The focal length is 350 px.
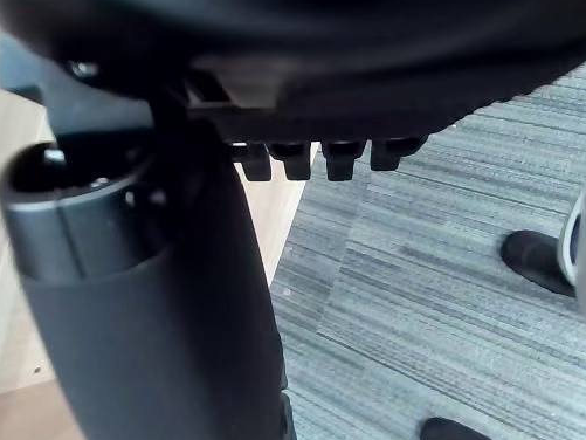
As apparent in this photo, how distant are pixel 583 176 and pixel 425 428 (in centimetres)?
45.0

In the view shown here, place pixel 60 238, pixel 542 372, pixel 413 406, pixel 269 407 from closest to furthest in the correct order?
pixel 60 238 → pixel 269 407 → pixel 542 372 → pixel 413 406

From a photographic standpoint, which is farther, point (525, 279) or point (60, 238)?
point (525, 279)

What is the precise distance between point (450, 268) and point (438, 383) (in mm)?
182

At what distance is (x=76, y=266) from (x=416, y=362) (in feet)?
1.996

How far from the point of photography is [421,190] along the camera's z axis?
23.09 inches

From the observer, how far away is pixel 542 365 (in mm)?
497

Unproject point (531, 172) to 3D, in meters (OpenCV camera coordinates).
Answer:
(0.362, -0.072, 0.525)

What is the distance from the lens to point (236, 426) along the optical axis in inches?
2.53

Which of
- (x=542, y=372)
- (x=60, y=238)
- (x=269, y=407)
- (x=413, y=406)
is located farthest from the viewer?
(x=413, y=406)

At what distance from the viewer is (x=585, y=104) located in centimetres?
50.6

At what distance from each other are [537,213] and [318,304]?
0.379 metres

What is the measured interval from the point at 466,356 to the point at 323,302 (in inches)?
9.56

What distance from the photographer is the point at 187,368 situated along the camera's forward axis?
0.184ft

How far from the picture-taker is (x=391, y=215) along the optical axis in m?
0.603

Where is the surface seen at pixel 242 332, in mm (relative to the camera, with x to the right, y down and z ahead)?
(-9, 21, 65)

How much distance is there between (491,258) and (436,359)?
18.2 centimetres

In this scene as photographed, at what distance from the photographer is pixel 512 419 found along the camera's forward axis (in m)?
0.505

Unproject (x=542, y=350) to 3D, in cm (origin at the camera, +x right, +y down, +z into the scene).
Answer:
(36.2, 18.9, 49.9)

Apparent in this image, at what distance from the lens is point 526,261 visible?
1.646 ft

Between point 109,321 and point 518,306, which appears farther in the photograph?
point 518,306

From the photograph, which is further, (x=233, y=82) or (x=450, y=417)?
(x=450, y=417)

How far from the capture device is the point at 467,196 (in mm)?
557
